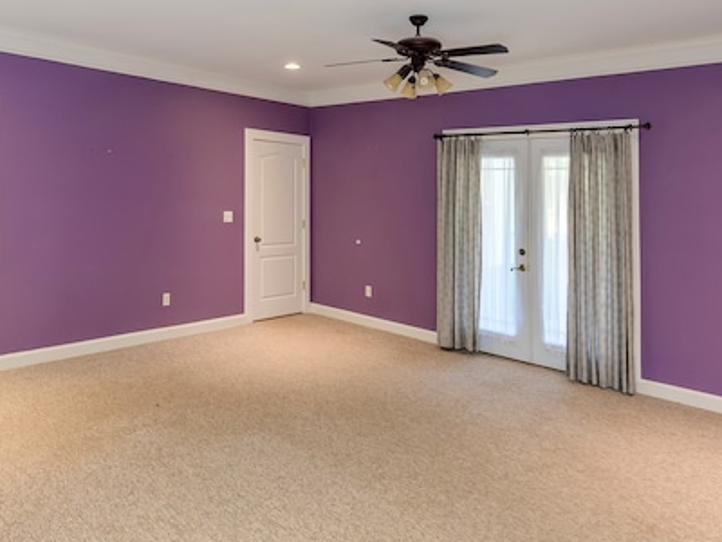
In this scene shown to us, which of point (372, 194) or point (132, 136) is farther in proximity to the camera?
point (372, 194)

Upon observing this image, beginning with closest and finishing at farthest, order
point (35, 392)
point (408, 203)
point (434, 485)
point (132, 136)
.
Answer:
1. point (434, 485)
2. point (35, 392)
3. point (132, 136)
4. point (408, 203)

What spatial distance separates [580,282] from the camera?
5195 mm

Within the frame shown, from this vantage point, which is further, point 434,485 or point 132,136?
point 132,136

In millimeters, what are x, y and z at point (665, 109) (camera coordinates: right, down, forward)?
(2364, -1289, 4823)

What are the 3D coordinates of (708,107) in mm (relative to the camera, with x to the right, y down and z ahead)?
(2578, -1244, 4640)

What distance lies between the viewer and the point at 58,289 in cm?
495

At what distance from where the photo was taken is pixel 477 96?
5.82 metres

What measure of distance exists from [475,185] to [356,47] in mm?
1791

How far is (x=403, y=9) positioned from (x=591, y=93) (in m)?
2.16

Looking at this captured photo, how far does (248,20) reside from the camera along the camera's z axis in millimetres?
4034

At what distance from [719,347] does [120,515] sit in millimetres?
4353

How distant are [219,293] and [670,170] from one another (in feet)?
14.5

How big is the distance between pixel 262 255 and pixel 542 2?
4165 mm

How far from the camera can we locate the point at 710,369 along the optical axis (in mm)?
4822

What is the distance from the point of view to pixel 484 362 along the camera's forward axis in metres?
5.73

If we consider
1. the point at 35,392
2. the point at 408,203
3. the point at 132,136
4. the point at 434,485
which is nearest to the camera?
the point at 434,485

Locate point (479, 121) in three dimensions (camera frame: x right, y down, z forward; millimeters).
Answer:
(1141, -1482, 5832)

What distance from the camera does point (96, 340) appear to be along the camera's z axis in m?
5.29

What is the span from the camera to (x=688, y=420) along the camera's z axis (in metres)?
4.56

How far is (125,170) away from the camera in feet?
17.6

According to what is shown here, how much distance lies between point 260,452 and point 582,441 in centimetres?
206

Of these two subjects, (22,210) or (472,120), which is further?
(472,120)
